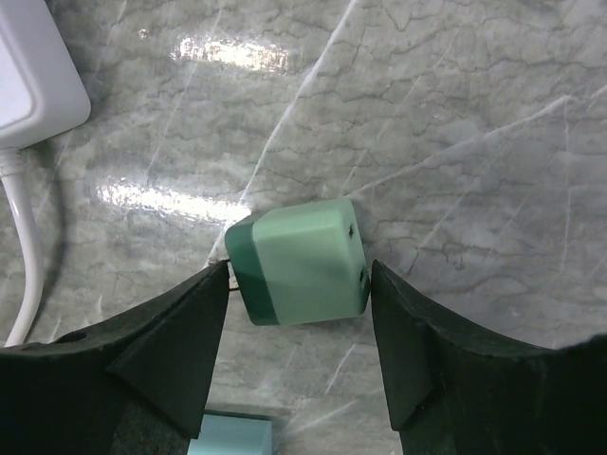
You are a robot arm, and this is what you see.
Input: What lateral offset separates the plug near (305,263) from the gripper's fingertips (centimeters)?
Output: right 0.4 cm
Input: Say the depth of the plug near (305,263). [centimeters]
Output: 12.9 cm
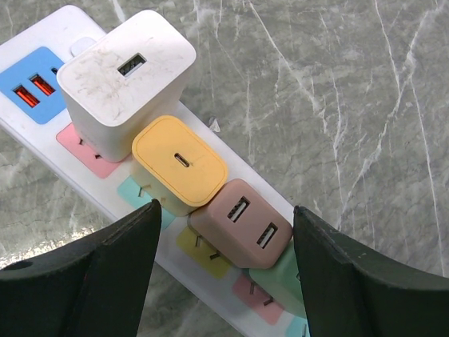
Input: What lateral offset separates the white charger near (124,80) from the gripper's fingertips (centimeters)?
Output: left 4.0 cm
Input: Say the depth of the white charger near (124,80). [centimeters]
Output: 12.5 cm
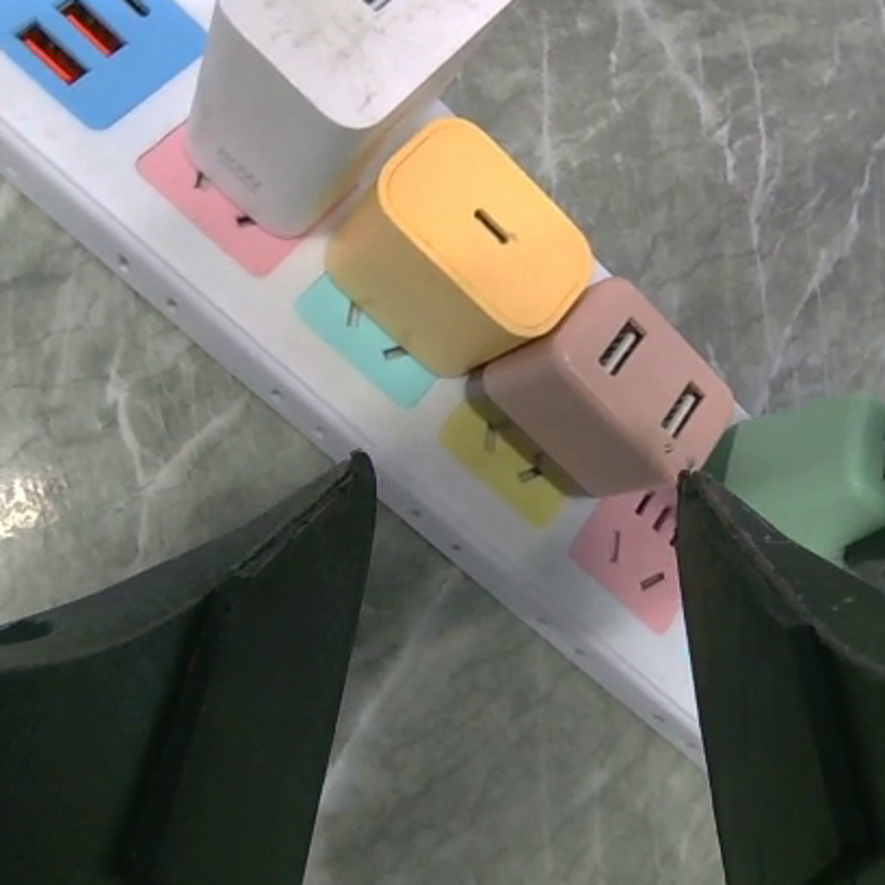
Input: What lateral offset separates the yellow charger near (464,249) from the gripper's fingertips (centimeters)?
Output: left 1.2 cm
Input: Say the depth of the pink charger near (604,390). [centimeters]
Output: 16.0 cm
